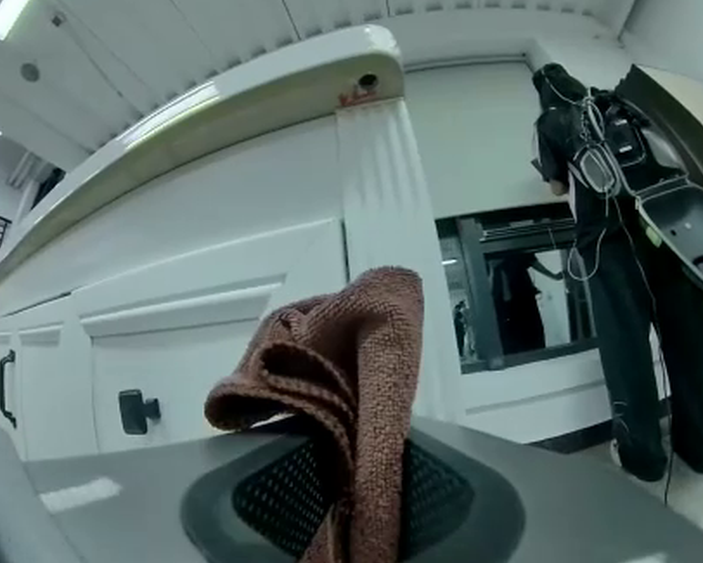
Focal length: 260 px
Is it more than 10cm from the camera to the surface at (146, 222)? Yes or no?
yes
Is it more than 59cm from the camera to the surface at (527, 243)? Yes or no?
yes
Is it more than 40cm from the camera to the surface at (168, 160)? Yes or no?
no
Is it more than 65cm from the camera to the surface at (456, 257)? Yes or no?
yes
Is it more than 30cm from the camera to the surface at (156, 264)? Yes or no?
no
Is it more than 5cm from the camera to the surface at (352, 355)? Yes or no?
yes
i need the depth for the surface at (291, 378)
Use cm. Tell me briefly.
7.9cm, roughly.
